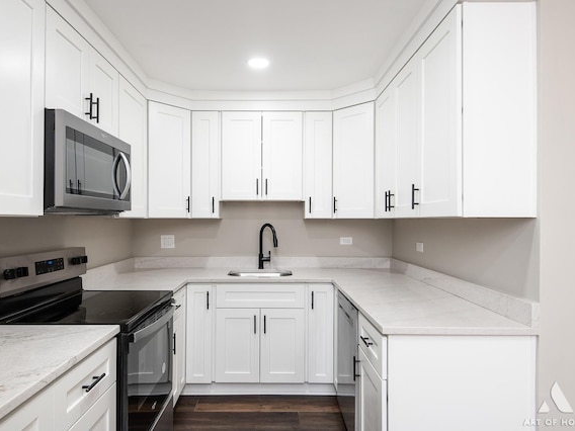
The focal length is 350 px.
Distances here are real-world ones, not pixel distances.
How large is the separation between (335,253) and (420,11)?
6.99 ft

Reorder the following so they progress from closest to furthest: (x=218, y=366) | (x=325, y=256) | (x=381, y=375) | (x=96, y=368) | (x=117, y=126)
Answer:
(x=96, y=368)
(x=381, y=375)
(x=117, y=126)
(x=218, y=366)
(x=325, y=256)

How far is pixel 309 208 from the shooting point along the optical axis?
313 centimetres

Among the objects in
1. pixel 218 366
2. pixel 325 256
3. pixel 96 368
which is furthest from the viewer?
pixel 325 256

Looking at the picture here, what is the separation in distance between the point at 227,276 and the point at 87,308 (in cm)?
123

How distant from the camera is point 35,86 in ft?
4.42

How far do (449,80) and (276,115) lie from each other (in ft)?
5.67

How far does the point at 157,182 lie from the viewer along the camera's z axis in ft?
9.27

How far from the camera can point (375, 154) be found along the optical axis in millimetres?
2898

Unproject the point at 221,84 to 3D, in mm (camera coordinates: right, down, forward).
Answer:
(-562, -1104, 2919)

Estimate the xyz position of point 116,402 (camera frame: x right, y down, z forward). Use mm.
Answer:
(-717, 784, 1436)

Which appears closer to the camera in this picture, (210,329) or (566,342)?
(566,342)

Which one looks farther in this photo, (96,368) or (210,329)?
(210,329)

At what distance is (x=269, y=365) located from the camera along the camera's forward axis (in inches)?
108

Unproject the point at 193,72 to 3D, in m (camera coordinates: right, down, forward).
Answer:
(-0.73, -1.11, 2.67)

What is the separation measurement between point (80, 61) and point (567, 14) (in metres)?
2.23

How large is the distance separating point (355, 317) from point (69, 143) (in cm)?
170

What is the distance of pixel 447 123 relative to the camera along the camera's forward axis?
64.4 inches

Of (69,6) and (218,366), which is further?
(218,366)

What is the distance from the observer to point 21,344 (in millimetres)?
1184

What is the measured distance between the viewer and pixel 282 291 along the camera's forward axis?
277cm

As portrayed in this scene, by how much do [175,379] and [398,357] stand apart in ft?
5.51

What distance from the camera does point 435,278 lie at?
2.37 m
